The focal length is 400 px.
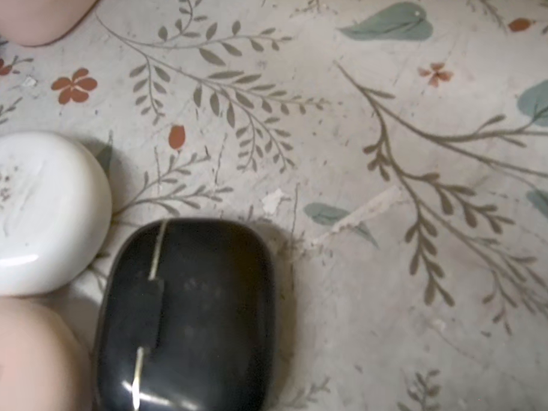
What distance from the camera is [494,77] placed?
145 mm

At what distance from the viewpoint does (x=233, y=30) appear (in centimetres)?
16.4

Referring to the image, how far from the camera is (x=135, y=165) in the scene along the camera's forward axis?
0.458ft

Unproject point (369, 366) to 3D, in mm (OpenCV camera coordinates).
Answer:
(26, 41, 107)

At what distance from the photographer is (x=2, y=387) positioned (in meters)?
0.090

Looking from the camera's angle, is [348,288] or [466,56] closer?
[348,288]

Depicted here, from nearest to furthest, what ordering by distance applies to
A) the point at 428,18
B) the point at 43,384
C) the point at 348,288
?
1. the point at 43,384
2. the point at 348,288
3. the point at 428,18

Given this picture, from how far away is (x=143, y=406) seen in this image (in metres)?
0.084

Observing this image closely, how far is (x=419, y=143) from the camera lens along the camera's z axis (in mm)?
136

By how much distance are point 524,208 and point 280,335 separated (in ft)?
0.267

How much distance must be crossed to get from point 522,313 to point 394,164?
0.054m

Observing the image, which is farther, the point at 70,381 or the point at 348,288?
the point at 348,288

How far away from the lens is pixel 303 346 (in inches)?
4.34

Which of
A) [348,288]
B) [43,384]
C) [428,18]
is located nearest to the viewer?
[43,384]

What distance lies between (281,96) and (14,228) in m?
0.093

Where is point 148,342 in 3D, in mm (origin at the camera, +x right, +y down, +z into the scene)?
(-29, 29, 90)

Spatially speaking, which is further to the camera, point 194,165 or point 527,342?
point 194,165

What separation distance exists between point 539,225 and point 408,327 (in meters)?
0.050

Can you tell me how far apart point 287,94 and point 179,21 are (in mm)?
57

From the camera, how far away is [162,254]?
99mm

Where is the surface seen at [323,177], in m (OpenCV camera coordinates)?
(0.016, -0.008, 0.133)

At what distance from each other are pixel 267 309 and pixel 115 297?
3.7 centimetres

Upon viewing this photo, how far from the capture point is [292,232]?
0.125 m
